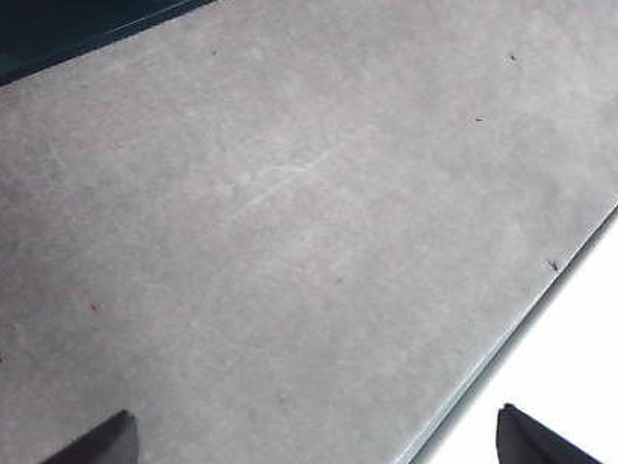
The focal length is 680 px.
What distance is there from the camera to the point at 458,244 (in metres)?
0.405

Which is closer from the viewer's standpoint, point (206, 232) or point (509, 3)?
point (206, 232)

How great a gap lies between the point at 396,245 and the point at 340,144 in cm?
6.7

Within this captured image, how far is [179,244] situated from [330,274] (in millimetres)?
81

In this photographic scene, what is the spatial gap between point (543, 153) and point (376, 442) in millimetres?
244

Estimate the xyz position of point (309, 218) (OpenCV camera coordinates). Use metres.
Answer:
(0.000, -0.007, 0.367)

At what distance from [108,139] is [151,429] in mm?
140

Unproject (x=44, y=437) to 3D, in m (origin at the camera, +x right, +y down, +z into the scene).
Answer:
(-0.105, 0.082, 0.272)

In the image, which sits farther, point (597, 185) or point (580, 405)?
point (597, 185)

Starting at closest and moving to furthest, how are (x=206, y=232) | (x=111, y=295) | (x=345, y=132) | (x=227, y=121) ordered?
1. (x=111, y=295)
2. (x=206, y=232)
3. (x=227, y=121)
4. (x=345, y=132)

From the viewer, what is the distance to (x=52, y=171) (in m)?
0.318

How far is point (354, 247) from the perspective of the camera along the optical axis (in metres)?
0.372

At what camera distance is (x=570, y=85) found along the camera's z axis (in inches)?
20.20

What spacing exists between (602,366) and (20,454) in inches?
12.73

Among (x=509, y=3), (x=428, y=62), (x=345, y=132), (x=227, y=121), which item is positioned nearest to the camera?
(x=227, y=121)

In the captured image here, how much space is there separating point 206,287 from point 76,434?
87mm

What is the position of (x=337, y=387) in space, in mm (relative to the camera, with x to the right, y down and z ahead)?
(14, 77, 334)

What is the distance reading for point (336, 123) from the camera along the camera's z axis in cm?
40.3

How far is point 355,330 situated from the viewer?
35.2 cm

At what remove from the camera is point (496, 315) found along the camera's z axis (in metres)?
0.395

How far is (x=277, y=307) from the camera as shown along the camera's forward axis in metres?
0.338

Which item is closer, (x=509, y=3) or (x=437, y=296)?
(x=437, y=296)

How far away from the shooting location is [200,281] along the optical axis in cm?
32.7
